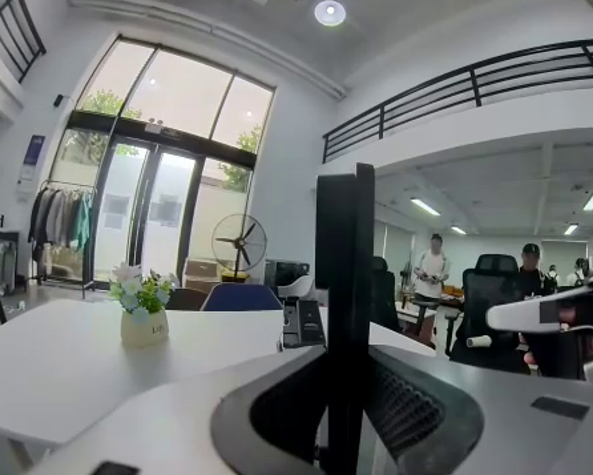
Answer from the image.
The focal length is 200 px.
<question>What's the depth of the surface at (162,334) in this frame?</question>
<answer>About 45.9 cm</answer>
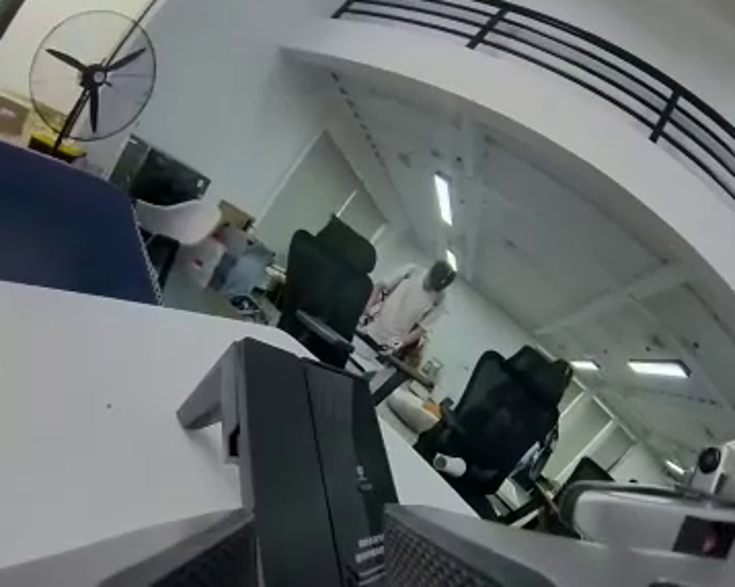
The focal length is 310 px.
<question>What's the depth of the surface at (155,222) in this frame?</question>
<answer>About 123.2 cm</answer>
